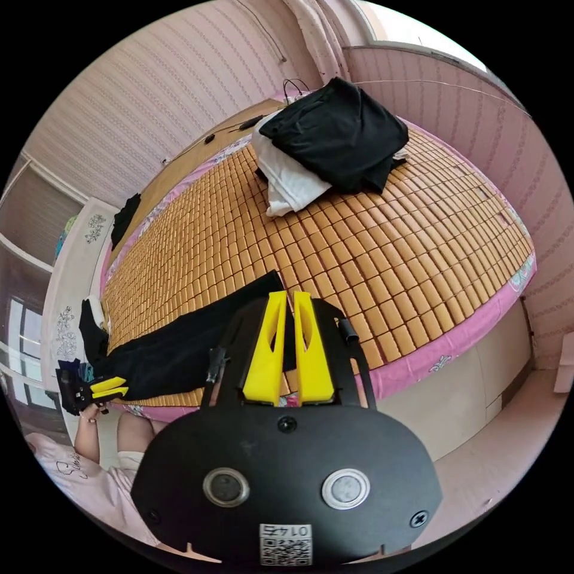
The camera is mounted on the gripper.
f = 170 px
Operator: Can you tell how far the spot at pixel <190, 274> is from the camera? (Unit: centimetres) Just the number.
Robot: 42.4
Operator: Range to the jeans located at <179, 350>? (Unit: centimetres) Just the number.
Robot: 36.0
Operator: Depth estimate for the spot at pixel <183, 313>, please. (Unit: centimetres) Just the number.
Robot: 39.3
